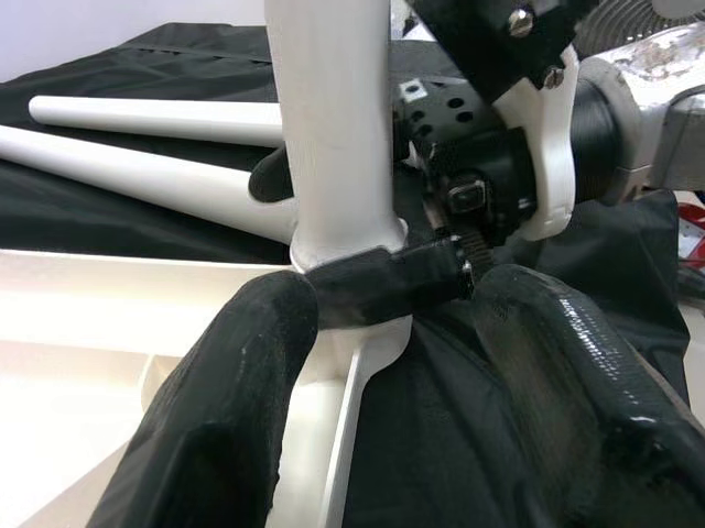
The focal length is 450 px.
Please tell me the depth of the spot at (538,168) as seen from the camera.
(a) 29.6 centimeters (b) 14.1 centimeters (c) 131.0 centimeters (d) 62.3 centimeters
(b)

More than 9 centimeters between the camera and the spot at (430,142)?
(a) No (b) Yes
(b)

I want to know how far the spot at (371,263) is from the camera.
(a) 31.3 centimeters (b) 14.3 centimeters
(b)

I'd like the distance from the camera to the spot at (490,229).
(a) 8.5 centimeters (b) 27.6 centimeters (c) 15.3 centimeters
(c)

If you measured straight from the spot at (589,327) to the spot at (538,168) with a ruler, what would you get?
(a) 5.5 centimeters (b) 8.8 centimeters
(b)

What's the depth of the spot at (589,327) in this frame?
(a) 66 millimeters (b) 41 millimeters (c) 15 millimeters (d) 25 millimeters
(a)

